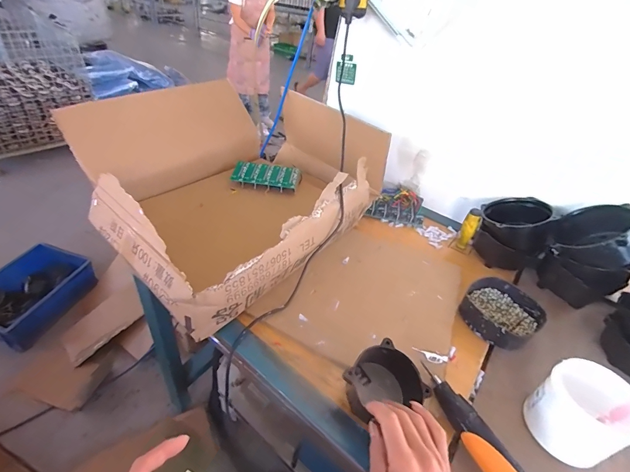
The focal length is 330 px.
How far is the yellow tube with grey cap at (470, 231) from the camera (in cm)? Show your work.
Edges: (479, 209), (458, 248)
Actual size ~ 10.3 cm
Size in pixels = sqrt((479 - 458)**2 + (248 - 209)**2) = 44 px
Distance from the camera = focal length * actual size / size in pixels = 330 * 10.3 / 44 = 77.3 cm
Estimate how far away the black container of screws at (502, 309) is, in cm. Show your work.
Edges: (467, 288), (531, 337)
Actual size ~ 14.8 cm
Size in pixels = sqrt((531 - 467)**2 + (337 - 288)**2) = 81 px
Distance from the camera = focal length * actual size / size in pixels = 330 * 14.8 / 81 = 60.3 cm
